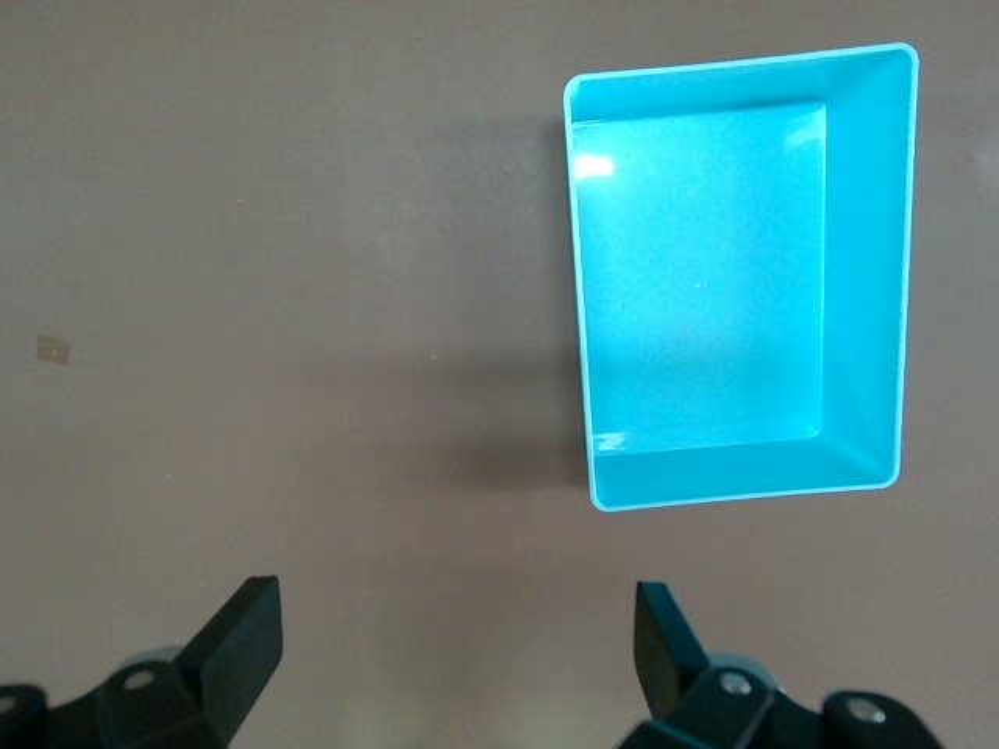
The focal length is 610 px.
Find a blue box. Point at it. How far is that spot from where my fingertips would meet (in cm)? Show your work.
Where the fingertips would meet: pixel (463, 596), depth ≈ 16.4 cm
Blue box: pixel (740, 191), depth ≈ 51.6 cm
Ahead = object depth - fingertip depth = 51.6 - 16.4 = 35.2 cm
Right of the fingertips ≈ 21.4 cm
Down from the fingertips ≈ -21.9 cm
Straight-line distance = √(ahead² + right² + down²) = √(35.2² + 21.4² + (-21.9)²) = 46.7 cm
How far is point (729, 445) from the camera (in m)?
0.560
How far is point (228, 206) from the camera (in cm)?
52.3
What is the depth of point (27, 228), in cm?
52.7
